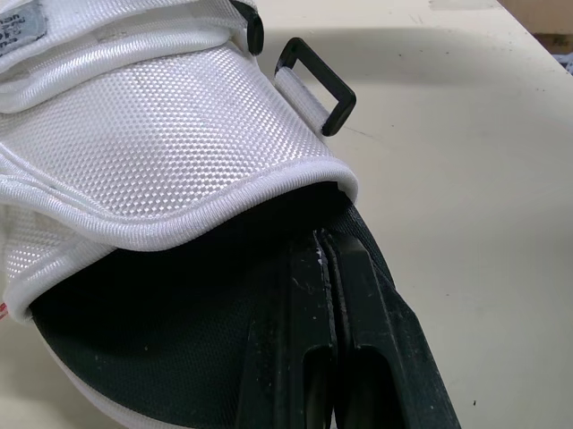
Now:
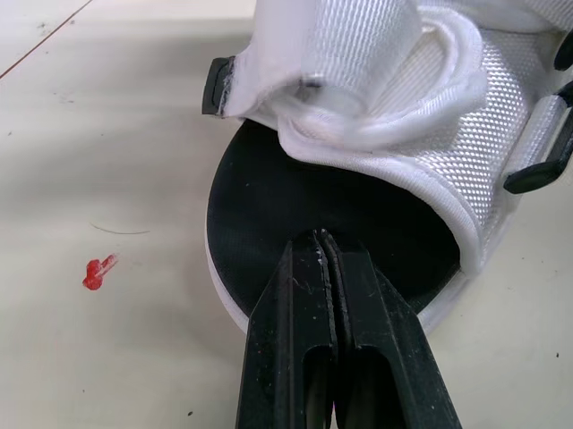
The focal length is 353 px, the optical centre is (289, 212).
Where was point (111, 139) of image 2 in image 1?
hidden
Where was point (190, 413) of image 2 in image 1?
out of view
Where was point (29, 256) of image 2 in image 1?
out of view
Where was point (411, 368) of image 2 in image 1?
on the gripper
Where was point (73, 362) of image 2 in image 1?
out of view
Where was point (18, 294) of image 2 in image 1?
out of view
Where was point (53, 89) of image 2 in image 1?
out of view
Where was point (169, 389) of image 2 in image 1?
out of view
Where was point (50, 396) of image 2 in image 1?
out of view
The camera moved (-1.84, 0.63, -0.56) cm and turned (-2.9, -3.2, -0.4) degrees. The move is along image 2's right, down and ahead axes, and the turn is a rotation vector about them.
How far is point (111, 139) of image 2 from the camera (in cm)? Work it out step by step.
Match in image 1: hidden, so can't triangulate
Estimated depth ≈ 18.1 cm
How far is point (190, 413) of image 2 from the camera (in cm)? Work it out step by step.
Match in image 1: out of view, so can't triangulate
Estimated depth ≈ 9.7 cm
